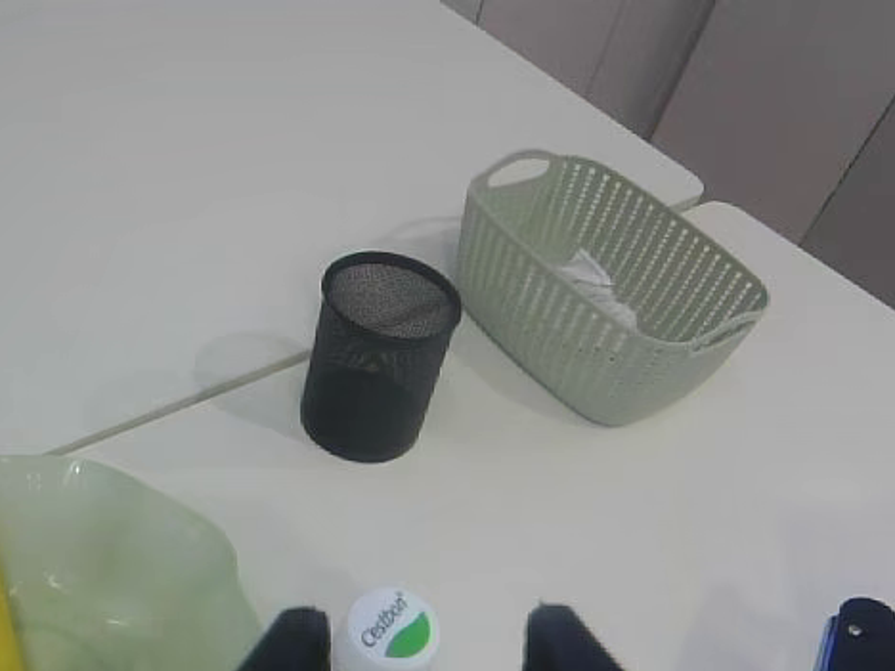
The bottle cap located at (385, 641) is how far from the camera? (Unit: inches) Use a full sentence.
The bottle cap located at (385, 641) lies at roughly 11.4 inches from the camera.

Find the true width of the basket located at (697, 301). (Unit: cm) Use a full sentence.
The estimated width of the basket located at (697, 301) is 21.7 centimetres.

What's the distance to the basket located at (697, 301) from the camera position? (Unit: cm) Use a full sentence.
The basket located at (697, 301) is at a depth of 71.3 centimetres.

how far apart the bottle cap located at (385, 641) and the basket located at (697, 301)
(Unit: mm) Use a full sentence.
The direct distance between the bottle cap located at (385, 641) and the basket located at (697, 301) works out to 505 millimetres.

